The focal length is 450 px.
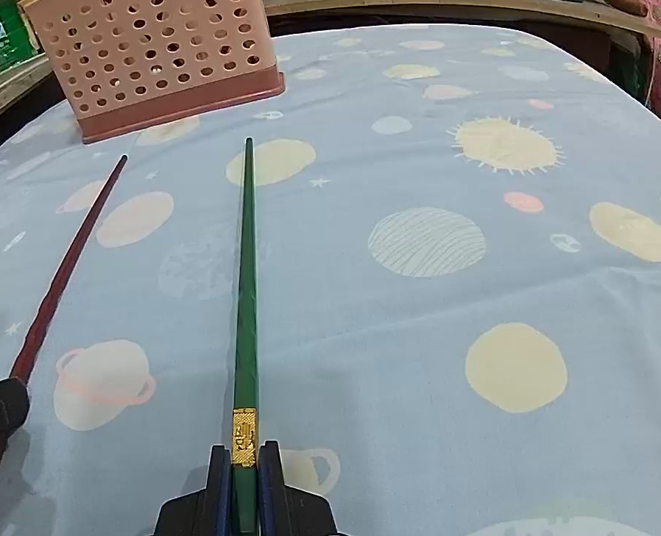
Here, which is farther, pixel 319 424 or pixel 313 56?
pixel 313 56

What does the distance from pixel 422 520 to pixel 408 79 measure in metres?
0.330

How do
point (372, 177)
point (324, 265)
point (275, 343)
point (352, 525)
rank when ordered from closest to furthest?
point (352, 525)
point (275, 343)
point (324, 265)
point (372, 177)

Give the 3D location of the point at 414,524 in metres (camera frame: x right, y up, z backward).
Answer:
(0.024, -0.065, -0.104)

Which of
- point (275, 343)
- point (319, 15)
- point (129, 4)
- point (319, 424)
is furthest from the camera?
point (319, 15)

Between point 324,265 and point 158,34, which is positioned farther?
point 158,34

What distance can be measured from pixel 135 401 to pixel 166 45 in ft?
0.948

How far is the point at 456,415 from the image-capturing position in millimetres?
128

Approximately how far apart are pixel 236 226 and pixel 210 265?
28mm

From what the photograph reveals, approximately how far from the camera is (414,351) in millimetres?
147

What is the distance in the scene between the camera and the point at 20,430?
0.135 m

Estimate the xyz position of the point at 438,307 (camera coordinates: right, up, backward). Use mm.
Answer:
(39, -13, -161)

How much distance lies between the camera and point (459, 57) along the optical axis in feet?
1.298

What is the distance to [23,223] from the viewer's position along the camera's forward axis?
262mm

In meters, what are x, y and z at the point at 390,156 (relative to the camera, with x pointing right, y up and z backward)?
(0.034, 0.062, -0.247)

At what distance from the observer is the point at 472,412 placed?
0.419 ft

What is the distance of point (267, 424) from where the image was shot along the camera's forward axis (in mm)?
132

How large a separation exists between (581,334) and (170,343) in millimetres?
151

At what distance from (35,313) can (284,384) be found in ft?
0.445

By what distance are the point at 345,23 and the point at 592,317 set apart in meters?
0.653

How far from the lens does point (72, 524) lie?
10.7 centimetres

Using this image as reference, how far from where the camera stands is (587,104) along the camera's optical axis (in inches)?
11.88
